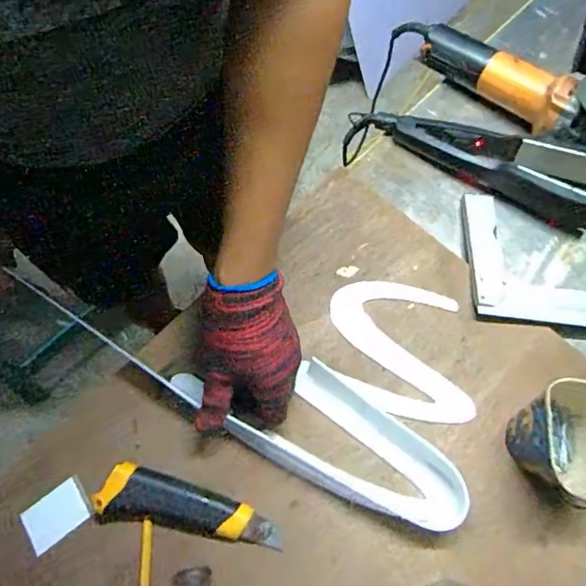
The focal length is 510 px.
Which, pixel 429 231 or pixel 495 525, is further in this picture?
pixel 429 231

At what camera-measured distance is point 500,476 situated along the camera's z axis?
481mm

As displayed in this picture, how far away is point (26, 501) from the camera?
47.7 cm

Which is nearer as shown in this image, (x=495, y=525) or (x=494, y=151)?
(x=495, y=525)

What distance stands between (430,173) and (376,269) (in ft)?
0.504

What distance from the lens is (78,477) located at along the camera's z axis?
19.15 inches

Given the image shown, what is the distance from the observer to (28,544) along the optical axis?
46.2 centimetres

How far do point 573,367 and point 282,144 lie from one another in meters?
0.362

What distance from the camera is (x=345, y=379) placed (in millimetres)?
500

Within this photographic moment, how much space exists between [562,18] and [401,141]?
1.062 feet

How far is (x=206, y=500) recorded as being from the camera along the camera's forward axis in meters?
0.459

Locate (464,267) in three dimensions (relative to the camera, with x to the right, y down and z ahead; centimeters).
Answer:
(18.4, -3.1, 54.3)

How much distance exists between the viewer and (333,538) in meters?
0.473

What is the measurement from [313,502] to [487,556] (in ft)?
0.497

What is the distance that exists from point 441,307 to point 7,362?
0.438m

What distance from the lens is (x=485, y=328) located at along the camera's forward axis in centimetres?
51.6

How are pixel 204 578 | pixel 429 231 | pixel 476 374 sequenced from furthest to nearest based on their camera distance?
pixel 429 231 > pixel 476 374 > pixel 204 578

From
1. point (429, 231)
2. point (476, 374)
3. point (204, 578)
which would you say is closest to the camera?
point (204, 578)

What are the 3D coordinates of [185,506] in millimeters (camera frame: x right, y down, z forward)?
(-91, 176, 459)

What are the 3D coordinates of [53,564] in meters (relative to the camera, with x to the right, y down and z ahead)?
(-0.199, 0.221, 0.457)

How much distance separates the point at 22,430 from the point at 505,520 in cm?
44.7

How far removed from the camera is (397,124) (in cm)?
58.8

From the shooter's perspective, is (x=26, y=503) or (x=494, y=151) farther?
(x=494, y=151)
